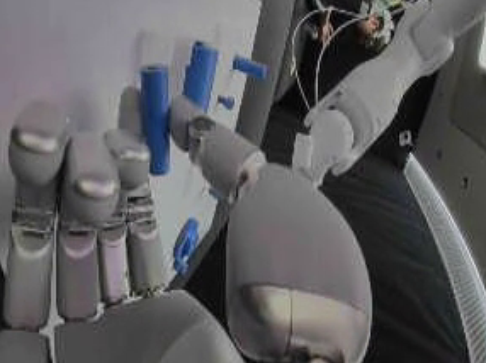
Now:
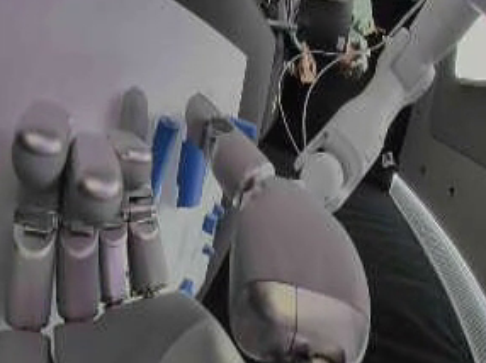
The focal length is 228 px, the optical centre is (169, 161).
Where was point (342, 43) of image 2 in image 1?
[365, 8]
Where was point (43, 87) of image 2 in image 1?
[66, 1]
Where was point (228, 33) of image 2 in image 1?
out of view
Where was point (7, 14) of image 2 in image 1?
out of view
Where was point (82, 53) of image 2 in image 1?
out of view
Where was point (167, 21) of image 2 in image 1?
out of view
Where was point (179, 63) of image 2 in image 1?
out of view
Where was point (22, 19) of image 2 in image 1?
out of view
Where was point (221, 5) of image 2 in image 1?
out of view
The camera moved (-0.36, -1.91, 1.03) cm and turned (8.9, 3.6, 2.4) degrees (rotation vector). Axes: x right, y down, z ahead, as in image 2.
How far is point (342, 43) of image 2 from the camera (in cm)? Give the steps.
In image 1: (365, 8)
Lens distortion: too large to triangulate
Depth by eye ~ 100.6 cm
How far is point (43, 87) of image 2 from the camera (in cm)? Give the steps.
In image 1: (66, 1)
Lens distortion: too large to triangulate
Depth by eye ~ 8.8 cm
